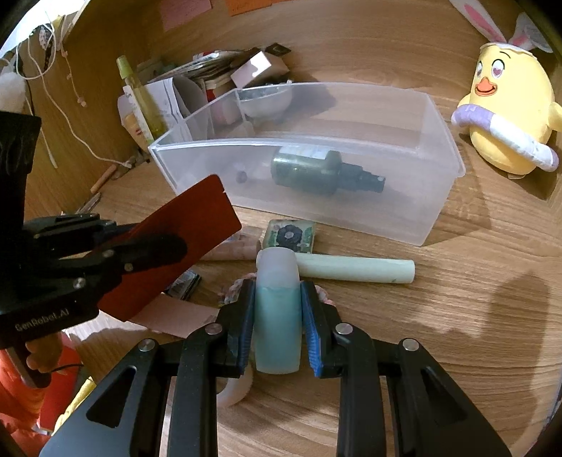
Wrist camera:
point [381, 315] z distance from camera:
121 millimeters
3D distance between point [202, 146] and point [244, 315]:
132 millimeters
distance point [362, 354] to point [381, 315]:
70 millimeters
